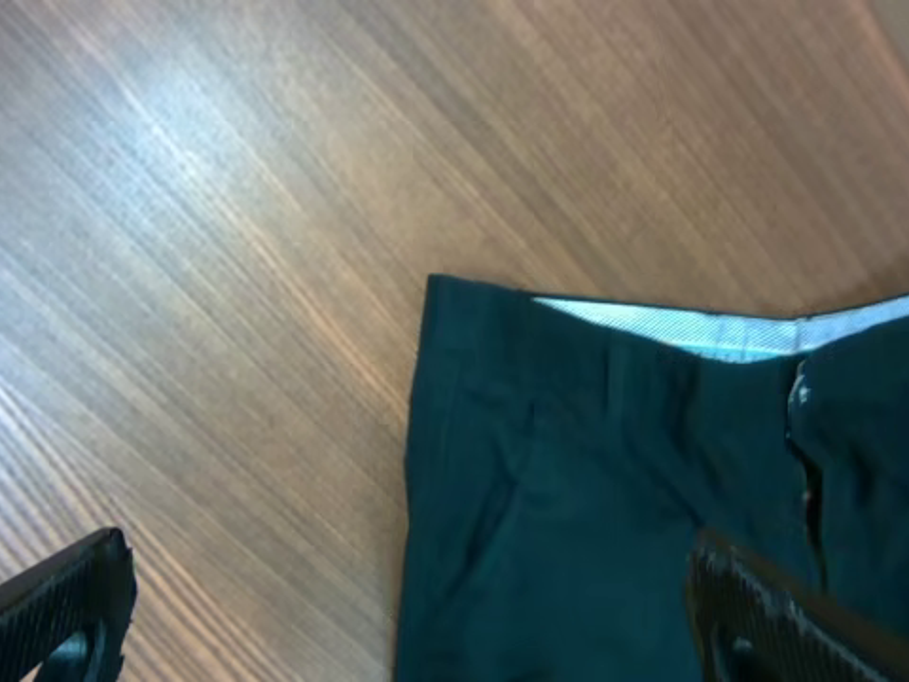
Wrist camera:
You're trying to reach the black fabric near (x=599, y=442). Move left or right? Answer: Pretty sure it's right.
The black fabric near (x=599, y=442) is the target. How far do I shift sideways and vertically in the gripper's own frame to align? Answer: You'd move 10.2 cm to the right and 12.6 cm down.
